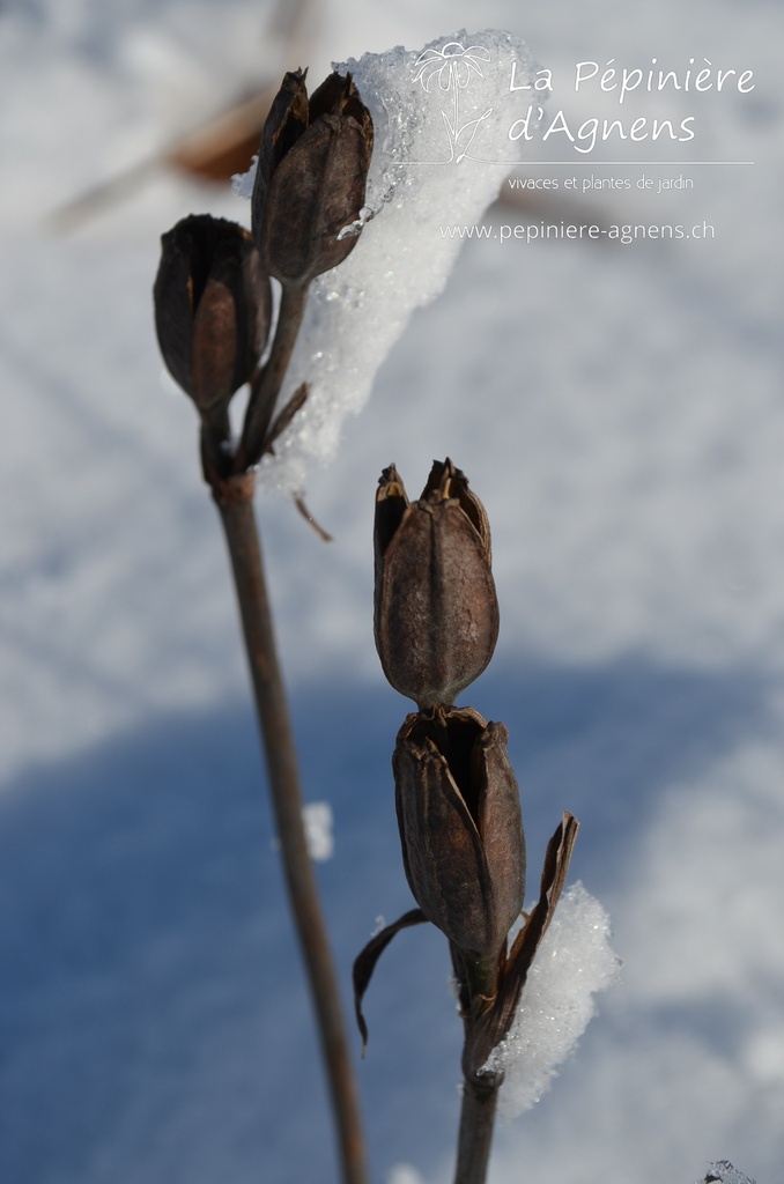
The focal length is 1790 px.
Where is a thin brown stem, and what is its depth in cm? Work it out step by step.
Pixel: (271, 378)
Edge pixels: (239, 473), (298, 288)
Span in pixels = √((298 − 239)² + (473 − 288)²) = 194 px
Real span ≈ 1.5 cm
Depth = focal length × real span / span in pixels = 1790 × 1.5 / 194 = 13.8 cm
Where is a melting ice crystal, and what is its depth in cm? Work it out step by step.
Pixel: (404, 222)
Edge pixels: (287, 488), (489, 30)
Span in pixels = √((489 − 287)² + (488 − 30)²) = 501 px
Real span ≈ 4.1 cm
Depth = focal length × real span / span in pixels = 1790 × 4.1 / 501 = 14.6 cm
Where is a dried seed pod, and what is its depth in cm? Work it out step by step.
Pixel: (460, 826)
Edge pixels: (439, 707), (482, 955)
Span in pixels = √((482 − 439)² + (955 − 707)²) = 252 px
Real span ≈ 1.5 cm
Depth = focal length × real span / span in pixels = 1790 × 1.5 / 252 = 10.7 cm
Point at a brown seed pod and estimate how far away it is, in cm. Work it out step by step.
Pixel: (434, 585)
Edge pixels: (434, 464), (436, 701)
Span in pixels = √((436 − 434)² + (701 − 464)²) = 237 px
Real span ≈ 1.4 cm
Depth = focal length × real span / span in pixels = 1790 × 1.4 / 237 = 10.6 cm
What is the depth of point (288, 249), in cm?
12.5
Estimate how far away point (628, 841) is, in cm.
18.8
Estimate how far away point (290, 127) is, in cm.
12.1
